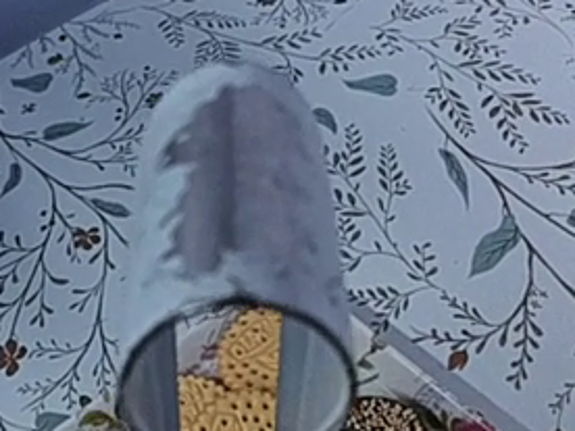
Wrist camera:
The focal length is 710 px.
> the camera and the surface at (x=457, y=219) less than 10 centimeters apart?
No
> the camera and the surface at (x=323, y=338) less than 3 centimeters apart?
No
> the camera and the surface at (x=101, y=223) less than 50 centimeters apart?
Yes
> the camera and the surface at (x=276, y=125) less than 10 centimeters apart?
Yes
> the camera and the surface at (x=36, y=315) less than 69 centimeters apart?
Yes
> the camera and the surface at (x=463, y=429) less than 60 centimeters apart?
Yes
